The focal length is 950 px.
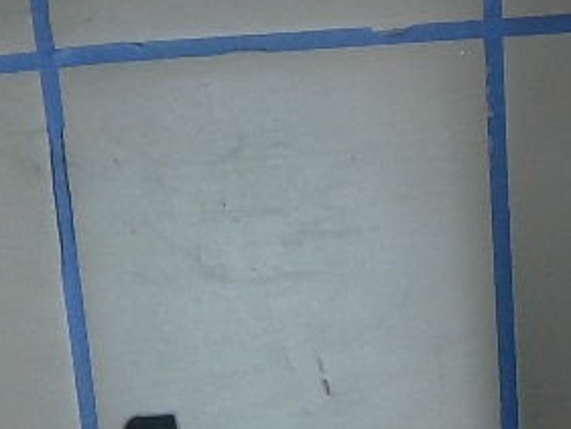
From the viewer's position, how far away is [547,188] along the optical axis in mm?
499

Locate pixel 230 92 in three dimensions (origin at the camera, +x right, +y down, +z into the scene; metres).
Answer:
(-0.029, -0.065, 0.514)

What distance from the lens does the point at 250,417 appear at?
1.791 ft

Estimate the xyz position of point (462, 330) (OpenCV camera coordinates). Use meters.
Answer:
(0.098, 0.064, 0.519)

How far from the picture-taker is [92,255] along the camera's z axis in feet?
1.777

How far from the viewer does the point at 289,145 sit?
1.689ft

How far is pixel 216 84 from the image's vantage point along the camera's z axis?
515 millimetres

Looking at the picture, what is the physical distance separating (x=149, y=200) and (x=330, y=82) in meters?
0.118

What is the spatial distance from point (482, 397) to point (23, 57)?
0.311 m

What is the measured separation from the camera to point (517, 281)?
51.0 cm

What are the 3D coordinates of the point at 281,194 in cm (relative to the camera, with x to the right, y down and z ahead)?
(-0.2, -1.1, 52.0)

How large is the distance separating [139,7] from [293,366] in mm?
213

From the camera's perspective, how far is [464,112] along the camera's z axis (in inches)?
19.61

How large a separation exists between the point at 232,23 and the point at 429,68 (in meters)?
0.107

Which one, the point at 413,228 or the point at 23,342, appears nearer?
the point at 413,228

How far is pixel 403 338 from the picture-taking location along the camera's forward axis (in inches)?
20.67

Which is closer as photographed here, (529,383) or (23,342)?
(529,383)

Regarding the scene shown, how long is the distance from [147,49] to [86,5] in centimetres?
3.9

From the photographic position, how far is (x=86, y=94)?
52.6 centimetres

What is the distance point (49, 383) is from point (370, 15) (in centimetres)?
27.4
